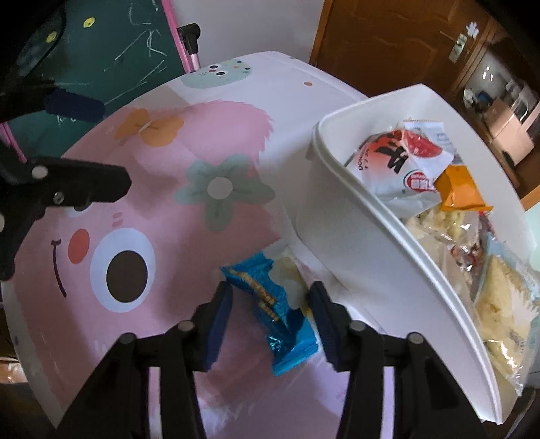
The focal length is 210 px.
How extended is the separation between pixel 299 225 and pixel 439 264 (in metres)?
0.136

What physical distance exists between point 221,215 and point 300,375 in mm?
129

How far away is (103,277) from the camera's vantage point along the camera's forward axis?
122 millimetres

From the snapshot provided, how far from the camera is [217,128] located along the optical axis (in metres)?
0.187

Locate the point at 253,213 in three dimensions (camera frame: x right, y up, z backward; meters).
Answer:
(-0.012, 0.014, -0.155)

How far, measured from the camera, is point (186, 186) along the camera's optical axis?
0.159m

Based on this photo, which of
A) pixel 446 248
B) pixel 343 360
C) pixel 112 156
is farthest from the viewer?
pixel 112 156

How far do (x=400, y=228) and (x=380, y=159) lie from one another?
7.7cm

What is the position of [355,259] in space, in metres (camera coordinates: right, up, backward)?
(0.044, -0.014, -0.099)

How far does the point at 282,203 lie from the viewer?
0.161m

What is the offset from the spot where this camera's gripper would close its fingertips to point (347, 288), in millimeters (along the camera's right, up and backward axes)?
(53, -2, -3)

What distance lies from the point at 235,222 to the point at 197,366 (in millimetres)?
106

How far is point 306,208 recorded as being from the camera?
0.114 metres

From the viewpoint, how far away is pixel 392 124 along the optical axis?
159 millimetres

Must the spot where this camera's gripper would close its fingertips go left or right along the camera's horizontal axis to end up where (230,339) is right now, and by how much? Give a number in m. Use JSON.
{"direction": "left", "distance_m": 0.027}

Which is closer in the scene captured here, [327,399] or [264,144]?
[327,399]

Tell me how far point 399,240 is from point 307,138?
163 mm

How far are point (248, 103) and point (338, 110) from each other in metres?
0.169

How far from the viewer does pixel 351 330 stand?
0.072 m

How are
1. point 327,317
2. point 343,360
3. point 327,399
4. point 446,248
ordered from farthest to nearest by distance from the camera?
point 446,248, point 327,399, point 327,317, point 343,360

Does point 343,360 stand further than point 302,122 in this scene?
No

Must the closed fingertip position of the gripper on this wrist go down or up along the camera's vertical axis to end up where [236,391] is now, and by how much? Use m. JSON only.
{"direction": "down", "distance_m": 0.068}

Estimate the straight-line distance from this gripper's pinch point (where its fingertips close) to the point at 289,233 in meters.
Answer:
0.044

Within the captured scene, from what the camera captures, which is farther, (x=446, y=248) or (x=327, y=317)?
(x=446, y=248)

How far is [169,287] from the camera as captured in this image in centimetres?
12.8

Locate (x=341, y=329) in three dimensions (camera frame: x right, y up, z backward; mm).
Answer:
(30, -40, -76)

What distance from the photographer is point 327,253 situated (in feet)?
0.400
